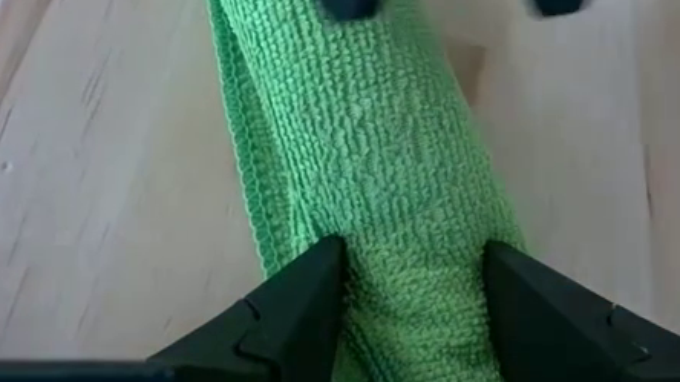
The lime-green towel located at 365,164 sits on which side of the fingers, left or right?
left

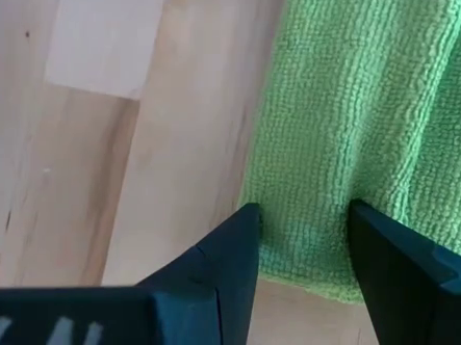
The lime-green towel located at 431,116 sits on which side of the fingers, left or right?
right

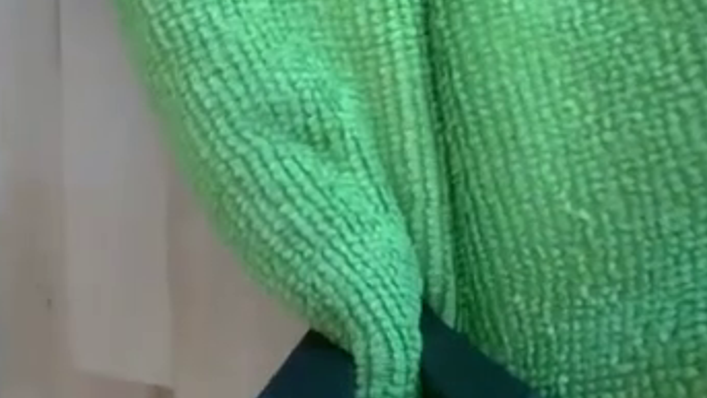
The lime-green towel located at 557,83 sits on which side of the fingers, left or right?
right

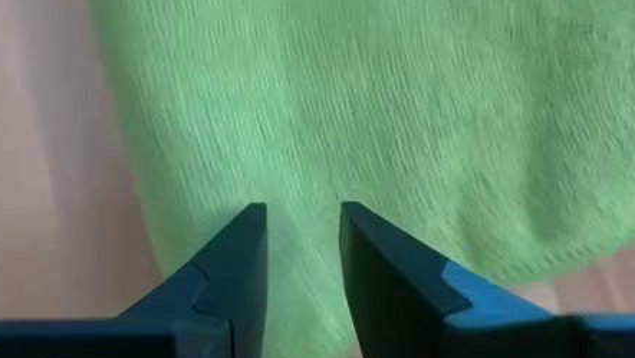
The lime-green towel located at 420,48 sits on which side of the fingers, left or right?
right

